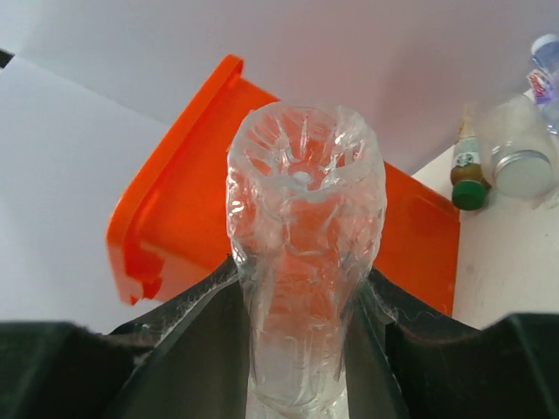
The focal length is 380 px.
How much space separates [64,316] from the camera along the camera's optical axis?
2.583ft

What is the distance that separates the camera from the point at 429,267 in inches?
17.87

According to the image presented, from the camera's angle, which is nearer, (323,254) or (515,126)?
(323,254)

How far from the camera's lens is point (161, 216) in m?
0.38

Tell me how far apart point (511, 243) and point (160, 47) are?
68.8 cm

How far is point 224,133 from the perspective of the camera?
43.7 cm

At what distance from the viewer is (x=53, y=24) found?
80.5 centimetres

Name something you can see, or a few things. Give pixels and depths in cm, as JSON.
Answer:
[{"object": "orange bin", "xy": [170, 231], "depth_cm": 37.8}, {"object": "bottle", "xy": [306, 218], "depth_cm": 10.0}]

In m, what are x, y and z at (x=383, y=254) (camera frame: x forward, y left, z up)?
(0.441, -0.124, -0.053)

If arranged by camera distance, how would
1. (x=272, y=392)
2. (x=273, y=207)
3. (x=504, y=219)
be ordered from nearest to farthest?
(x=273, y=207) → (x=272, y=392) → (x=504, y=219)

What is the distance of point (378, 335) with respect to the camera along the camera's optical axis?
0.07 metres

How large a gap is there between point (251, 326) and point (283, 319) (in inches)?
0.45

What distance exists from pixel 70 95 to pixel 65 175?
21.0 centimetres

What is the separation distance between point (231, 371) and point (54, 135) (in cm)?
98.0

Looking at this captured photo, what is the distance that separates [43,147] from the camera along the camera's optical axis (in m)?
0.89

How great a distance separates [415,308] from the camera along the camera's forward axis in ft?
0.27

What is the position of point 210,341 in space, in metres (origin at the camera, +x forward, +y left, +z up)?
(0.071, 0.012, -0.024)

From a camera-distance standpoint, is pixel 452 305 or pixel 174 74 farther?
pixel 174 74
